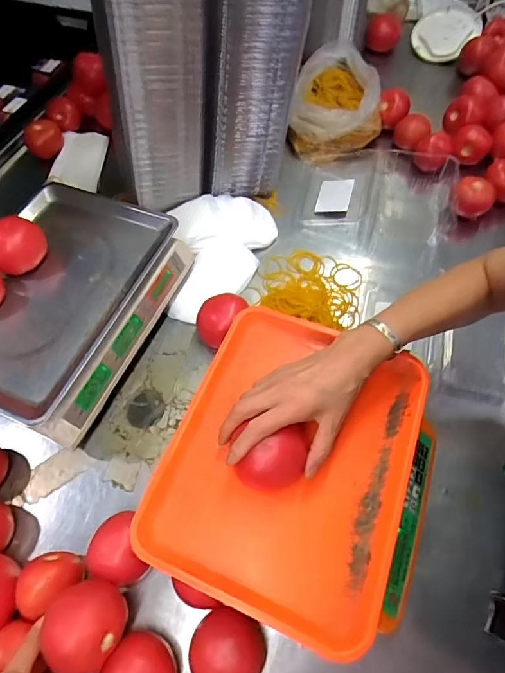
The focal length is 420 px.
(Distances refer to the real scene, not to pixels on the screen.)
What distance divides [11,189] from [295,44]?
0.59 metres

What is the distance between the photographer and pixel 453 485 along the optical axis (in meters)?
0.53

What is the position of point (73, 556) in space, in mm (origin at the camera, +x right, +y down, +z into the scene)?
(-206, 253, 492)

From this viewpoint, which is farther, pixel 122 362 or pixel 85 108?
pixel 85 108

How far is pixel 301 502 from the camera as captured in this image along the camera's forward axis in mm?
429

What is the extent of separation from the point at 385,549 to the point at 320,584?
67mm

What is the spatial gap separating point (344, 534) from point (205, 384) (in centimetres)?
20.6

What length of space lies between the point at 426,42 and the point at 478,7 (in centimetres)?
20.8

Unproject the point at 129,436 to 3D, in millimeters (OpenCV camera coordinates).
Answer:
(-168, 136, 577)

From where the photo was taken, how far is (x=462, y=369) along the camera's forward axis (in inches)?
29.84

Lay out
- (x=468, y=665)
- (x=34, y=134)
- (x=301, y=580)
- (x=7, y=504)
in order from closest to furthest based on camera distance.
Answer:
1. (x=301, y=580)
2. (x=468, y=665)
3. (x=7, y=504)
4. (x=34, y=134)

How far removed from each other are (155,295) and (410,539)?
44.8 cm

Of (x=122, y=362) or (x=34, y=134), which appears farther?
(x=34, y=134)

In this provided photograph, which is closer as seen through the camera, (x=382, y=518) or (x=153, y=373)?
(x=382, y=518)

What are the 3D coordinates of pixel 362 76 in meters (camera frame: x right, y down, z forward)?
(0.223, -0.528, 0.832)

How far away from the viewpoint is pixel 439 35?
3.149 ft

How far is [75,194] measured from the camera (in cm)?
66.0

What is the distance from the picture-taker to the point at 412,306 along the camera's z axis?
0.46 metres

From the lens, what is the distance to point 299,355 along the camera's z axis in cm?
51.4

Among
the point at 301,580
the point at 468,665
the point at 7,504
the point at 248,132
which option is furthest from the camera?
the point at 248,132

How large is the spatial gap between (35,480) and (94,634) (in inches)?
8.63

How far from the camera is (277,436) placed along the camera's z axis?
0.39 metres

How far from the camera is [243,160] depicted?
0.70 meters
